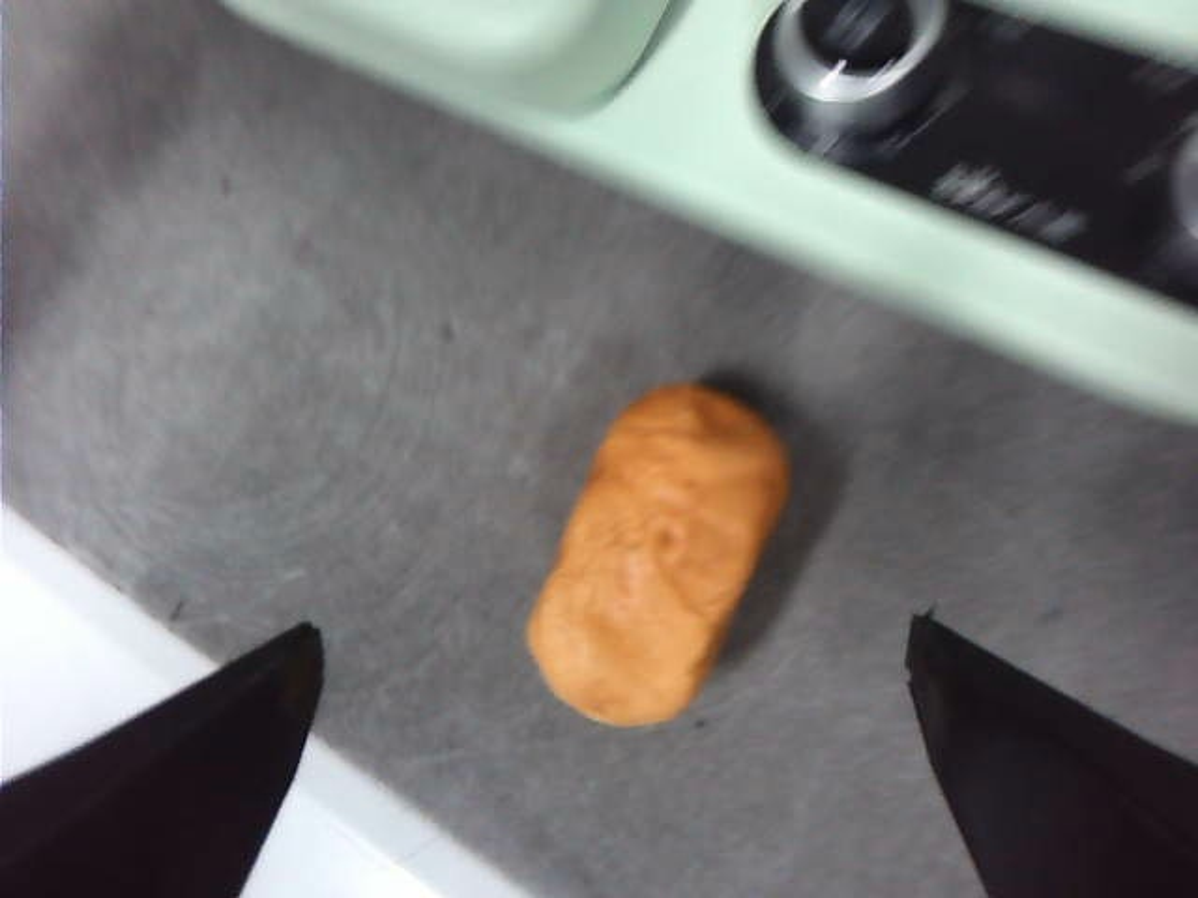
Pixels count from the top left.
| the knob at [858, 60] distance from the orange-brown potato at [684, 494] | 0.104 m |
